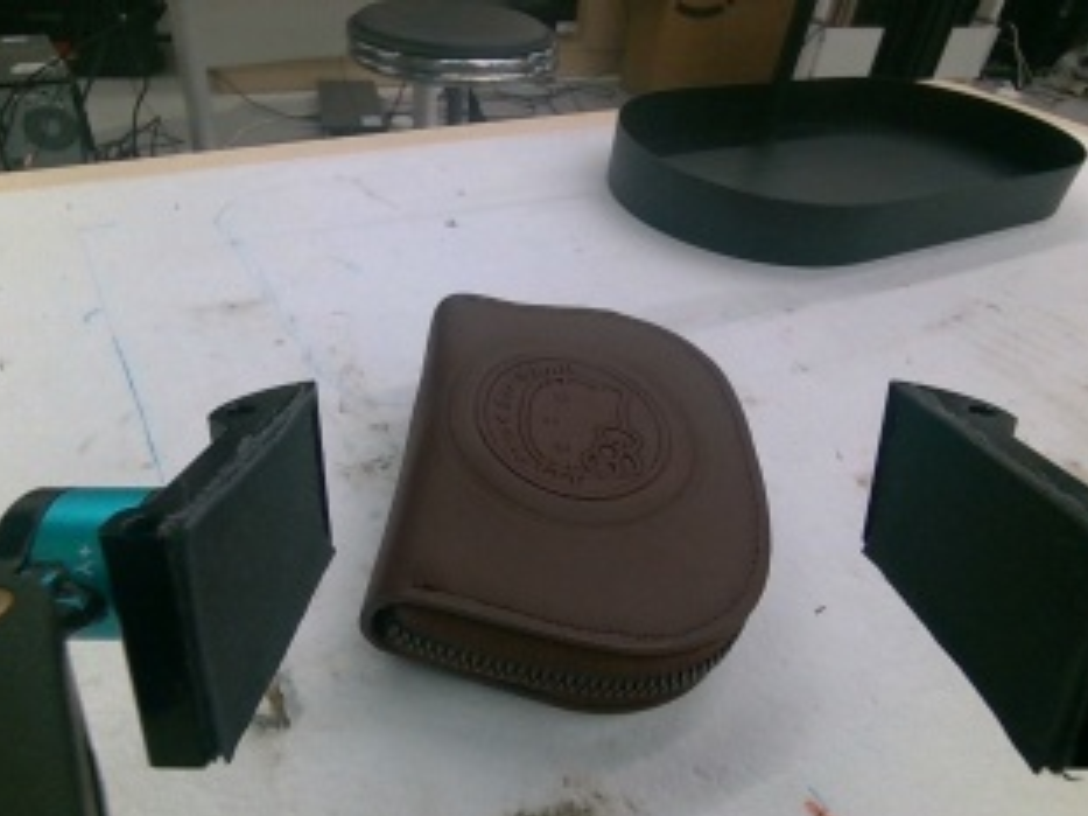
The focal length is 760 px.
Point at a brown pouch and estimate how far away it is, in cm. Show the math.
Position in the image: (571, 572)
Edges: (405, 465), (769, 553)
Span in pixels = sqrt((769 - 405)^2 + (553 - 465)^2) = 374 px
Real span ≈ 8.3 cm
Depth = focal length * real span / span in pixels = 760 * 8.3 / 374 = 16.9 cm
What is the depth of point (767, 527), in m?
0.172
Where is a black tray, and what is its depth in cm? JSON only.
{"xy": [823, 169], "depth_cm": 44.4}
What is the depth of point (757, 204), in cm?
32.4
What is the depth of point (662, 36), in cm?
239.2
